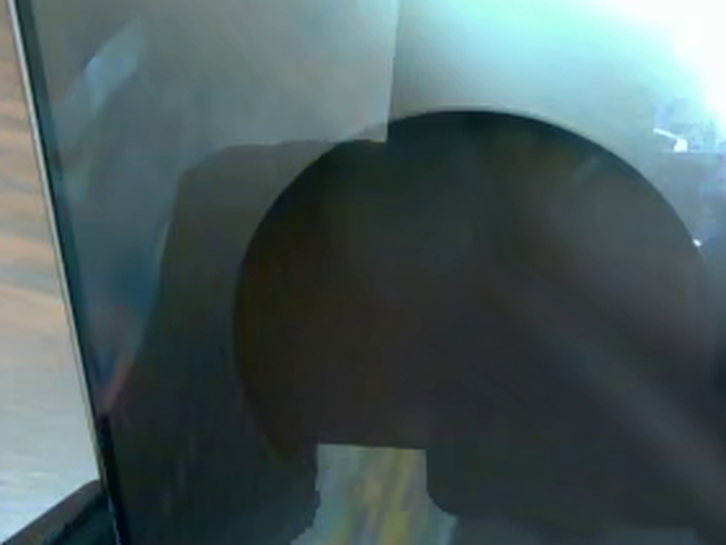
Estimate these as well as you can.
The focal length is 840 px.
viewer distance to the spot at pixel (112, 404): 3.4 inches.
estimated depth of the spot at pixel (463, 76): 2.8 inches.
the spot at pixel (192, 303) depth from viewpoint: 3.2 inches.
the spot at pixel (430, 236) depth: 3.0 inches.
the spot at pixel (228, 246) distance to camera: 3.1 inches.
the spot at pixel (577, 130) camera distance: 2.8 inches.
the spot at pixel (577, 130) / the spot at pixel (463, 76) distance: 0.4 inches.
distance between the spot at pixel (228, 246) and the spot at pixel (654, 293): 1.5 inches.
